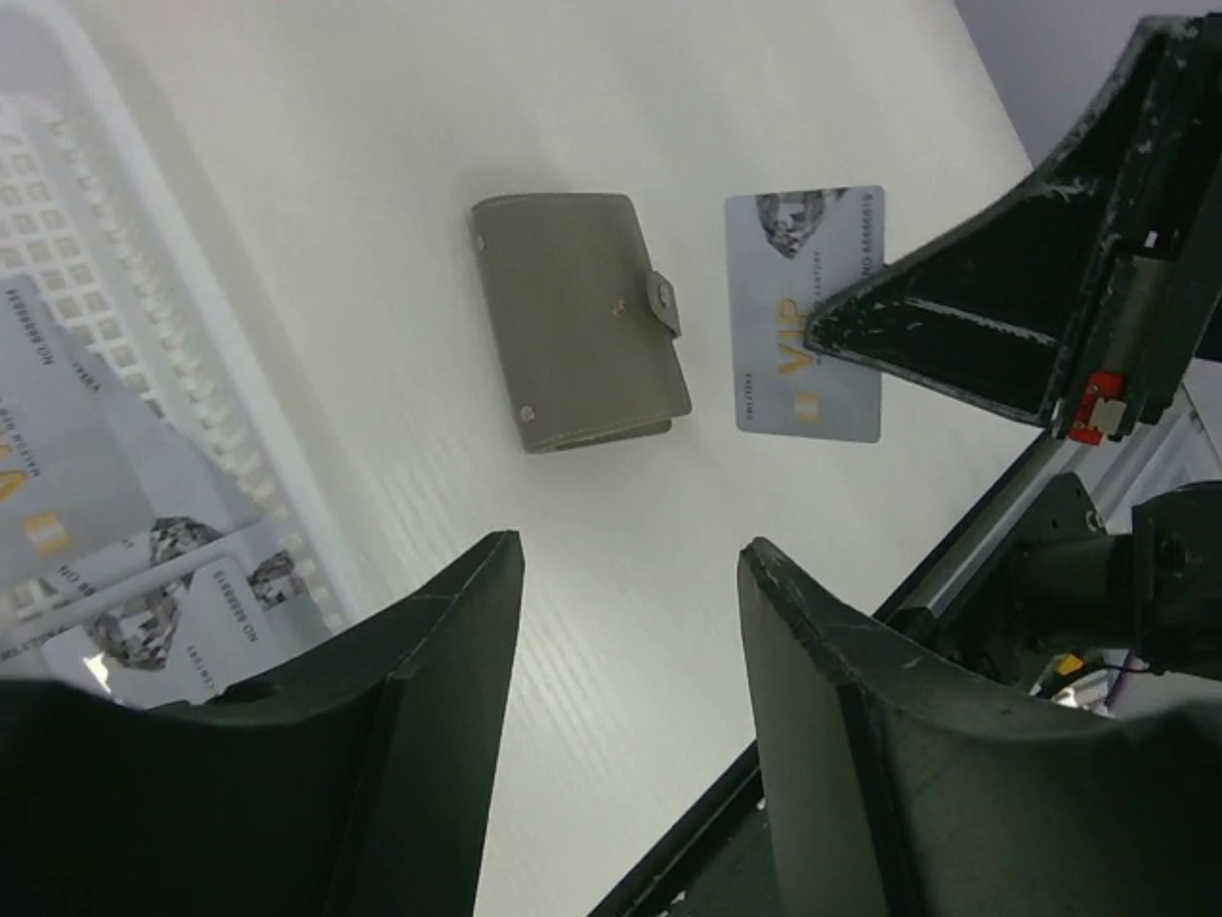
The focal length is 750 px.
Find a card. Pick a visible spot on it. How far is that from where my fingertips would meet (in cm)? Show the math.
Where the fingertips would meet: at (625, 556), depth ≈ 14.9 cm
Card: at (799, 247), depth ≈ 24.7 cm
Forward = object depth - fingertip depth = 24.7 - 14.9 = 9.8 cm
Right of the fingertips ≈ 5.8 cm
Down from the fingertips ≈ -9.0 cm
Total distance = √(forward² + right² + down²) = √(9.8² + 5.8² + (-9.0)²) = 14.5 cm
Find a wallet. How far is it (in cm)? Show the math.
Location: (583, 310)
Edge pixels: (562, 196), (605, 440)
Size in the image = √((605 - 562)² + (440 - 196)²) = 248 px
Actual size ≈ 10.6 cm
Distance = focal length × actual size / size in the image = 750 × 10.6 / 248 = 32.1 cm
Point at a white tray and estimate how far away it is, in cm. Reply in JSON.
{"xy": [96, 228], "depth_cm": 24.2}
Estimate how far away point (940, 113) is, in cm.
51.1
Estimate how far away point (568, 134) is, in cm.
34.6
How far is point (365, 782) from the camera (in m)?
0.065
